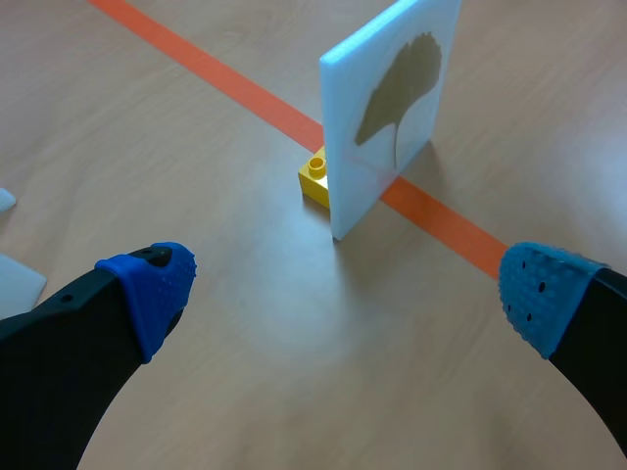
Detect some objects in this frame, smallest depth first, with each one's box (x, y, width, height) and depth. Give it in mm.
- white plastic piece: [320, 0, 141, 240], 146 mm
- white plastic piece: [0, 254, 47, 65], 191 mm
- yellow toy brick: [299, 148, 30, 61], 199 mm
- white plastic piece: [0, 188, 16, 24], 228 mm

